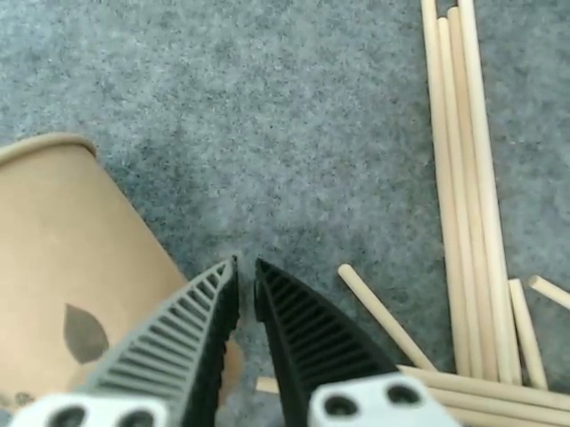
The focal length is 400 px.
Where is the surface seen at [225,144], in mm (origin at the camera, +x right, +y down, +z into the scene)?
(-24, -29, 166)

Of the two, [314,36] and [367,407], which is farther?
[314,36]

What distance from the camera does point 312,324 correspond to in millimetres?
97

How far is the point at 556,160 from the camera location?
0.573ft

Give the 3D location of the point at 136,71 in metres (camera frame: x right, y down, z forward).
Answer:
(-0.061, -0.059, 0.166)

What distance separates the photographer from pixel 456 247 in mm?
165

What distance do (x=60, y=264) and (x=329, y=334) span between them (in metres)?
0.067

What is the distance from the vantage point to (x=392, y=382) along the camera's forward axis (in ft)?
0.248

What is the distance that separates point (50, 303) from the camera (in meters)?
0.096

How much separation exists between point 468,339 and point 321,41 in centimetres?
13.7

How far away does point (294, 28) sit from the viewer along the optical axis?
0.565ft

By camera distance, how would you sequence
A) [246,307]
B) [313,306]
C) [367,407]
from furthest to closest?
[246,307], [313,306], [367,407]

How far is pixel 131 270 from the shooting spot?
0.363 ft

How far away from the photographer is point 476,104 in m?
0.167

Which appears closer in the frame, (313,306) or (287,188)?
(313,306)

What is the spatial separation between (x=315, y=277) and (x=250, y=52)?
0.322 feet

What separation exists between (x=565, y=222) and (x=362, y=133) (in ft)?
0.311

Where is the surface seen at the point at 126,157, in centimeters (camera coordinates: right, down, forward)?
(-6.3, -2.3, 16.3)

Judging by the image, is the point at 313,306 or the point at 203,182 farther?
the point at 203,182

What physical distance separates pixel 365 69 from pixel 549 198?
9.6cm

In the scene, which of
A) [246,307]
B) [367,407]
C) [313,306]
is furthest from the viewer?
[246,307]

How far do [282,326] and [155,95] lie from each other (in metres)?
0.115

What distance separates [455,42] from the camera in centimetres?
17.1
